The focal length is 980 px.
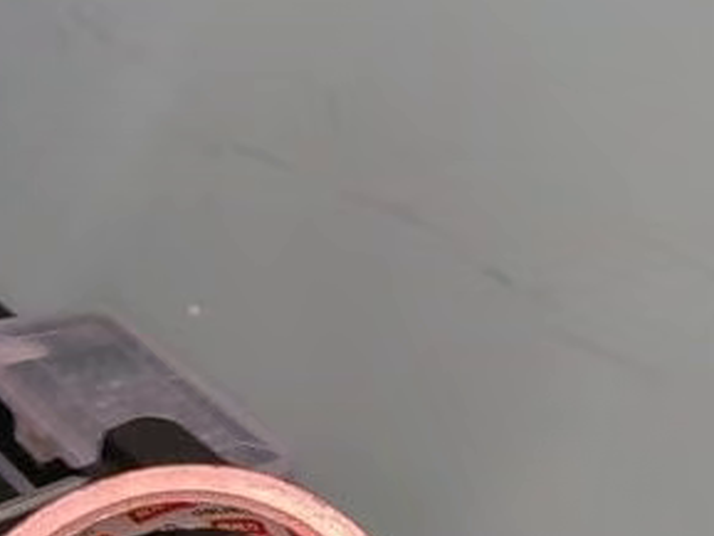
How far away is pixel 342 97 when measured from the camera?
42.3cm

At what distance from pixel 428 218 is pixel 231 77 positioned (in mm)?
128

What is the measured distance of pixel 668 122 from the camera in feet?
1.097

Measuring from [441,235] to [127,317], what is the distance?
0.710 ft

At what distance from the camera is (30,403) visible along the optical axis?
1.431ft

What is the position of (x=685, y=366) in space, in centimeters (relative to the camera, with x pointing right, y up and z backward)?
(11.6, -3.5, -33.9)

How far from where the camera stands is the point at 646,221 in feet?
1.125

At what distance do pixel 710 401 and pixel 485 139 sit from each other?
130 millimetres

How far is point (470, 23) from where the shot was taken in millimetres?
379

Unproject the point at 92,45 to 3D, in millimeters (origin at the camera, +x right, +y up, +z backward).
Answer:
(-139, 116, -525)

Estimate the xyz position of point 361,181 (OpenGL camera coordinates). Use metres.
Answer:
(0.002, 0.036, -0.421)

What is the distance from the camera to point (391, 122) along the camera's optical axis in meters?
0.408

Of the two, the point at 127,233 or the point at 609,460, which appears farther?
the point at 127,233

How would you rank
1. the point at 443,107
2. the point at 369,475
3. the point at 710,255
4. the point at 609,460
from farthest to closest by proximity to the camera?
the point at 369,475
the point at 443,107
the point at 609,460
the point at 710,255

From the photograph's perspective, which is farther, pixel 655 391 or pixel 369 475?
pixel 369 475

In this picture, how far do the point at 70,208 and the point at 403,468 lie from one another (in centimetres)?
25.6

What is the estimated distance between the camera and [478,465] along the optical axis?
40.0 centimetres

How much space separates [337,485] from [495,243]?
0.483 feet

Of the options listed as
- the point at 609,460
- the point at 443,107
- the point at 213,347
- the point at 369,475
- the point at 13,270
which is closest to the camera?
the point at 609,460

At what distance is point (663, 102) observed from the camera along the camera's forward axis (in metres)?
0.335

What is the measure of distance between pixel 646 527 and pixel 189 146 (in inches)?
11.02

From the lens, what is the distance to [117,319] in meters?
0.528

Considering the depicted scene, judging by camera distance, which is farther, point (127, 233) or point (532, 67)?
point (127, 233)
